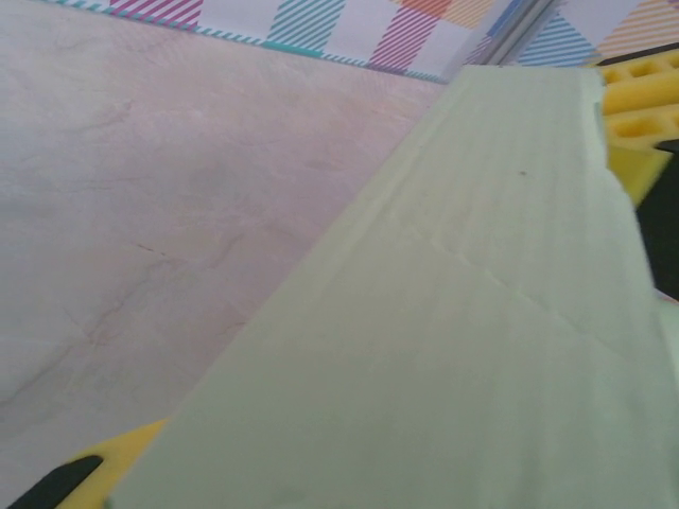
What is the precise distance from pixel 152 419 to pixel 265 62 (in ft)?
1.29

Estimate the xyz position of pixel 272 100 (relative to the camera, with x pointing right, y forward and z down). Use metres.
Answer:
(-0.063, 0.427, -0.160)

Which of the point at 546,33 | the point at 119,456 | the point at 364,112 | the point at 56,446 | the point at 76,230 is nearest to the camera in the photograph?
the point at 119,456

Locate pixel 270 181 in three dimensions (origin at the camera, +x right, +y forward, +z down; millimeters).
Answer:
(-54, 356, -63)

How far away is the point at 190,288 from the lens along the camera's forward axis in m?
0.26

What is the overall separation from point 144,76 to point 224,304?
22.4 cm

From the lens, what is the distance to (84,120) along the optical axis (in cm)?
29.9

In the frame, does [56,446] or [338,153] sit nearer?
[56,446]

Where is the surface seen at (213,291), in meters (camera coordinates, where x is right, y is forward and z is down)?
(-0.078, 0.270, 0.023)

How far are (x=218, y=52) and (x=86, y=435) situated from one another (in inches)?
14.85

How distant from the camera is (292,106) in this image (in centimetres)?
43.8

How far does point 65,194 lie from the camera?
25.9 centimetres

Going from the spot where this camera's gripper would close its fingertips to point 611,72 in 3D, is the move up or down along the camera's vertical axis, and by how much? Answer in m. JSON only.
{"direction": "up", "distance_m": 0.095}

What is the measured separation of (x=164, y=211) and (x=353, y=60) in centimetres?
42.9

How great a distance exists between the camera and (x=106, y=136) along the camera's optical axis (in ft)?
0.98

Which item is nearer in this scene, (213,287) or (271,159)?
(213,287)

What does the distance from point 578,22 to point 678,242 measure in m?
0.70

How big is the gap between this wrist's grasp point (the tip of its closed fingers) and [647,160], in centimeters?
9.8

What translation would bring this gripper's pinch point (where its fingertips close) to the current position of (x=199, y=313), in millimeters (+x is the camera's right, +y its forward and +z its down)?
(-83, 164, 0)

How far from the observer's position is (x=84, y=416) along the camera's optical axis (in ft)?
0.65

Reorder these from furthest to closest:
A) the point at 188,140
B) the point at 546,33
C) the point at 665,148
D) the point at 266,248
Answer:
the point at 546,33 > the point at 188,140 > the point at 266,248 > the point at 665,148

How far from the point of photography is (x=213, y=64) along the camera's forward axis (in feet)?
1.36

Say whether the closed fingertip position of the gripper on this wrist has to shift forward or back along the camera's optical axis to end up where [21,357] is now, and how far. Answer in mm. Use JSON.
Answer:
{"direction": "forward", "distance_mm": 107}

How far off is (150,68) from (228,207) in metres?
0.16

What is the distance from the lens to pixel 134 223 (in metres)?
0.27

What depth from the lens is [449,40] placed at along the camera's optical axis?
668 mm

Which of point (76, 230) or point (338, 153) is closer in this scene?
point (76, 230)
